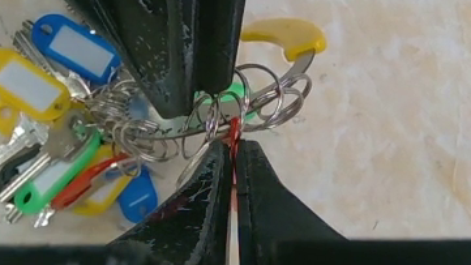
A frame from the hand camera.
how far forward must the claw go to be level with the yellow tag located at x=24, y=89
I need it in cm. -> 7.6cm
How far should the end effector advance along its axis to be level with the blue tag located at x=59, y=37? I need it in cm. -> 10.7cm
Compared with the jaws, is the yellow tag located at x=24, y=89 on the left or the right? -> left
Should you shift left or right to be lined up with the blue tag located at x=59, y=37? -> left
